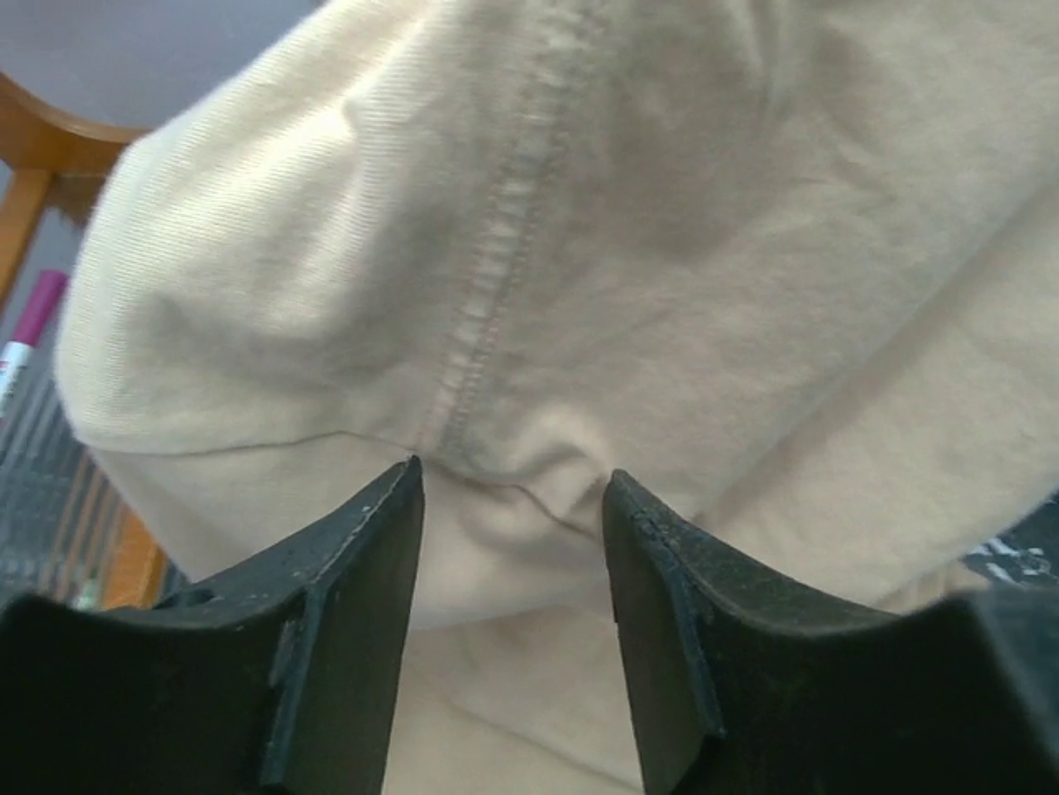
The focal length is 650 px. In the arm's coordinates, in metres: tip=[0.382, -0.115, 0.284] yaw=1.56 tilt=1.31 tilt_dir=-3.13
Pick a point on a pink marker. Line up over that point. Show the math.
Pink marker: at (50, 289)
Where the gripper would land: (509, 484)
Gap right in the picture ≈ -0.245 m
Gap up in the picture ≈ 0.140 m
Picture right, in the arm's axes = (cos(yaw), sin(yaw)) = (cos(1.56), sin(1.56)) = (0.011, 1.000)
Picture up, in the arm's axes = (-sin(yaw), cos(yaw)) = (-1.000, 0.011)
Move = gap right * picture right + gap up * picture up = -0.245 * (0.011, 1.000) + 0.140 * (-1.000, 0.011) = (-0.143, -0.243) m
New position = tip + move = (0.382, -0.115) + (-0.143, -0.243) = (0.239, -0.358) m
Distance to move = sqrt((-0.143)^2 + (-0.243)^2) = 0.282 m
Already lined up (within 0.02 m)? 0.282 >= 0.02, so no
